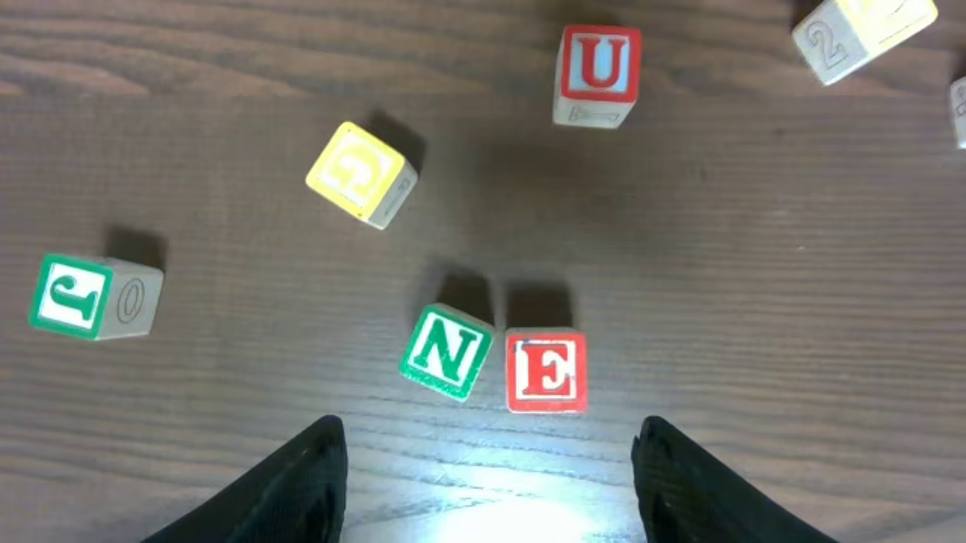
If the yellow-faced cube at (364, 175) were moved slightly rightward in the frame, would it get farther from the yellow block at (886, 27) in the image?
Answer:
no
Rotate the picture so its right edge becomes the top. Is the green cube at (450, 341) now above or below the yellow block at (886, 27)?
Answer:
below
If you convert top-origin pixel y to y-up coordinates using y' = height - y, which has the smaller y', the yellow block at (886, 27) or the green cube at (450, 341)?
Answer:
the green cube
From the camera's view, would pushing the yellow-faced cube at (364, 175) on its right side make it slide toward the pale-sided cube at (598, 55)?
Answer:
no
